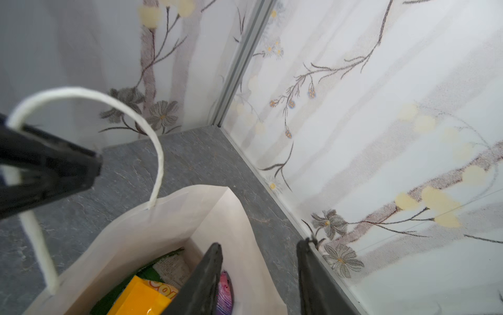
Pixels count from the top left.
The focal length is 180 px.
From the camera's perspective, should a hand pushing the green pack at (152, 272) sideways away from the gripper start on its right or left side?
right
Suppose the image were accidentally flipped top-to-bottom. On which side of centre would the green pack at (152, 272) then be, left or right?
left
